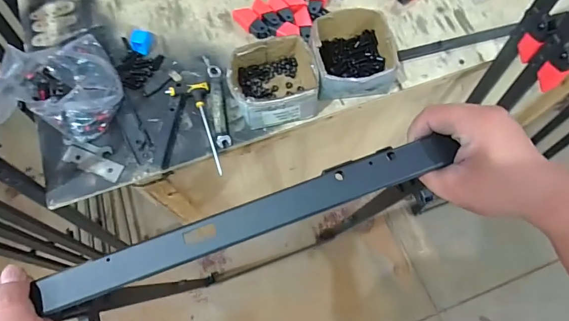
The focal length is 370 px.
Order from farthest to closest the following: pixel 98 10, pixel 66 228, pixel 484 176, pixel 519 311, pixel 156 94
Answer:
pixel 519 311 → pixel 66 228 → pixel 98 10 → pixel 156 94 → pixel 484 176

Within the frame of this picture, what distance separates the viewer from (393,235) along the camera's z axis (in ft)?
4.65

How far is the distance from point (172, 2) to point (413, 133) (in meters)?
0.71

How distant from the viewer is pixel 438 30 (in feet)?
2.75

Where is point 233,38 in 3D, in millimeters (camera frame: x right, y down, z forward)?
(-112, -266, 808)

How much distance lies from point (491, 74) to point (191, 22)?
2.211 ft

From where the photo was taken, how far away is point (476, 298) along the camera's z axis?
1.35 metres

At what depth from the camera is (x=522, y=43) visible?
724 mm

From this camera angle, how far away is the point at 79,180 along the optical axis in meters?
0.68

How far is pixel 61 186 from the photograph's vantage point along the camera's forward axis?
67.8cm

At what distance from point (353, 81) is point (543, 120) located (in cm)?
111.2

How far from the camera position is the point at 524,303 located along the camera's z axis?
127.4 centimetres

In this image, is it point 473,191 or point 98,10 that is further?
point 98,10

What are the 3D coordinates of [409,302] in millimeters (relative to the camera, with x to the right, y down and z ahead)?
(437, 500, 1334)

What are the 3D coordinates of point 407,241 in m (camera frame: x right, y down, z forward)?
(0.460, 0.306, 1.426)

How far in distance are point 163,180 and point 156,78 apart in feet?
0.70

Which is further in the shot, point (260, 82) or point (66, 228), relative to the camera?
point (66, 228)

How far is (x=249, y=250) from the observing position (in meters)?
1.43

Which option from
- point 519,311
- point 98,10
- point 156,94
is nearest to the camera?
point 156,94

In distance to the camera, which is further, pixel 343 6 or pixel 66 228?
pixel 66 228

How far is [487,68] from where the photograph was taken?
841mm

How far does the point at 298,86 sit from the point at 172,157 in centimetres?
28.9

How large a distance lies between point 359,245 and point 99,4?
3.632 ft
